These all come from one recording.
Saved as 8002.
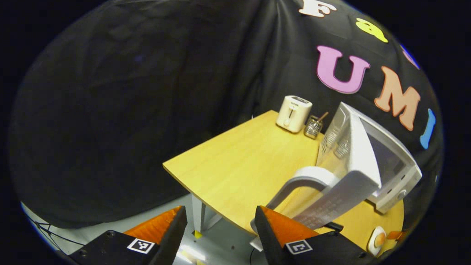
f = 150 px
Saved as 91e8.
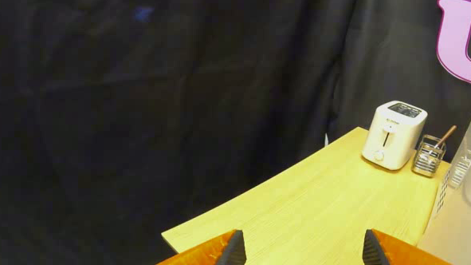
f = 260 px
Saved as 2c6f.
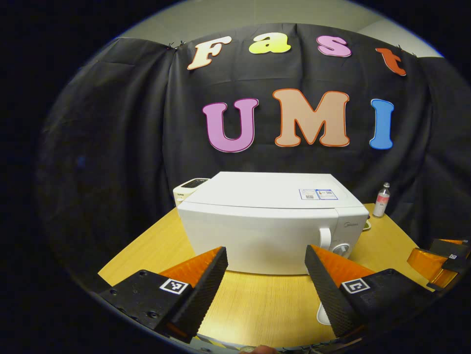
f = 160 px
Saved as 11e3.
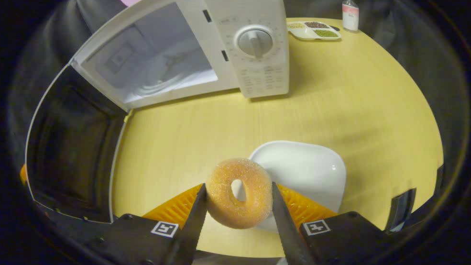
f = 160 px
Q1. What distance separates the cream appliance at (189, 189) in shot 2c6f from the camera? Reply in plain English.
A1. Approximately 64.2 centimeters.

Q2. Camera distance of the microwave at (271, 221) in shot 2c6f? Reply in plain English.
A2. Roughly 25.9 centimeters from the viewpoint.

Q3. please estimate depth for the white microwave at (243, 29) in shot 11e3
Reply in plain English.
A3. Maybe 13.3 centimeters.

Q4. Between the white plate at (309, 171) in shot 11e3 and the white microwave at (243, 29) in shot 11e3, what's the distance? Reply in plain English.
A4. It's about 21.6 centimeters.

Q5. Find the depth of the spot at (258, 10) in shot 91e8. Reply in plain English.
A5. Roughly 56.1 centimeters from the viewpoint.

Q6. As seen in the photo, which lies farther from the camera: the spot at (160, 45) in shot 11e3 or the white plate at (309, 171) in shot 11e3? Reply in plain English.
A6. The more distant is the spot at (160, 45) in shot 11e3.

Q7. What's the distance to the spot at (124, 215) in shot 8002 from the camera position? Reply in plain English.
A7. 53.6 centimeters or so.

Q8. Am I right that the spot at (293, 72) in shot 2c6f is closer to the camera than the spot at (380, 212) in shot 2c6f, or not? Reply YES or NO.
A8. NO

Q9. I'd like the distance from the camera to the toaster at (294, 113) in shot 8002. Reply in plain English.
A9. 61.3 centimeters.

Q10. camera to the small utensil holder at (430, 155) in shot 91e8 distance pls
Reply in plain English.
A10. It's 51.8 centimeters away.

